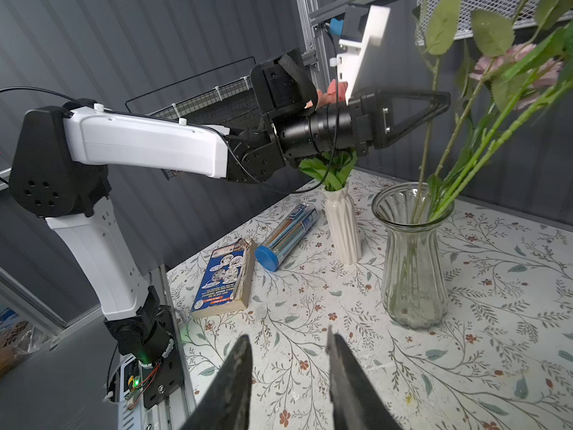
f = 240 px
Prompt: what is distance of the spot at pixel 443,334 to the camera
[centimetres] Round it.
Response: 38 centimetres

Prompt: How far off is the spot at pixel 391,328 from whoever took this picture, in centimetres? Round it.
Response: 41 centimetres

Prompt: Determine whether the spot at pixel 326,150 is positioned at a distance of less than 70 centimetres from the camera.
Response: Yes

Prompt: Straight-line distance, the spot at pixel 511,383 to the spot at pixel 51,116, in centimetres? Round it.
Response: 62 centimetres

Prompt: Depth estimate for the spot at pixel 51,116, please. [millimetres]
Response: 255 millimetres

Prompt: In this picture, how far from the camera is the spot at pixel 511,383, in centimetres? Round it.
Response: 31 centimetres

